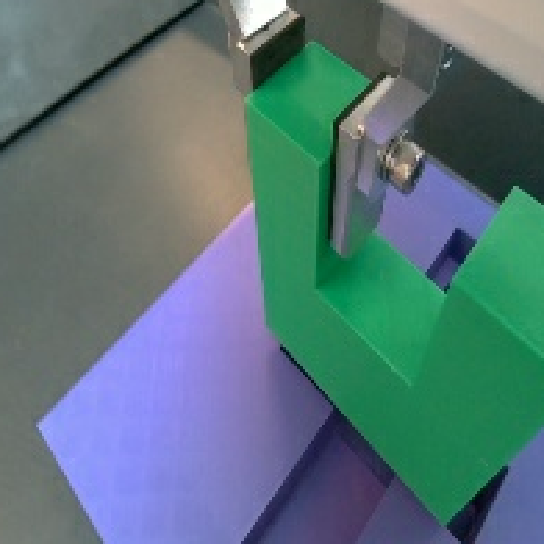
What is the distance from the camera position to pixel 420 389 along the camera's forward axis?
13.2cm

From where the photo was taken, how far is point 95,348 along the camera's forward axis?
281 millimetres

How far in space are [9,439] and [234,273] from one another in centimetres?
15.4

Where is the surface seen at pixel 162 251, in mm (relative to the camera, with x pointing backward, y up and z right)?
(-313, 11, -78)

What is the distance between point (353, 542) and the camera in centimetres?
18.8

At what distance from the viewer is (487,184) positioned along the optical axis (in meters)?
0.32

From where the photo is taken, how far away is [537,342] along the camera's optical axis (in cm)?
9.3

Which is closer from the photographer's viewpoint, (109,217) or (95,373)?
(95,373)

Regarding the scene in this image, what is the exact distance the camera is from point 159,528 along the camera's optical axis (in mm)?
179

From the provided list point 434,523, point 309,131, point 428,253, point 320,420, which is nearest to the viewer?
point 309,131

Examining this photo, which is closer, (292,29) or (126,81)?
(292,29)

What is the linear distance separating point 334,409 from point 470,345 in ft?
0.33

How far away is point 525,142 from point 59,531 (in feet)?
1.10

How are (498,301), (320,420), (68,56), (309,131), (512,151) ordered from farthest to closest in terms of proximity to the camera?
1. (68,56)
2. (512,151)
3. (320,420)
4. (309,131)
5. (498,301)

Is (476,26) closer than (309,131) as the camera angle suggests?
Yes

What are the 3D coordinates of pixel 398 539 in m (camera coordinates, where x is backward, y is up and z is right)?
(-0.170, -0.081, 0.051)

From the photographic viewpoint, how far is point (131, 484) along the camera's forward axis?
0.19m

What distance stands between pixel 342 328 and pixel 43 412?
7.98 inches

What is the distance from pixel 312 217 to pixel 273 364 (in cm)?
8.9

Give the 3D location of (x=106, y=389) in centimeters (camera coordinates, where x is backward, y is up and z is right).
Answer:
(-20.8, -4.2, -7.8)

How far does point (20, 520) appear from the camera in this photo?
236mm

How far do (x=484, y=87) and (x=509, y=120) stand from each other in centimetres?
2.4

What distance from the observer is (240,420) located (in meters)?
0.20
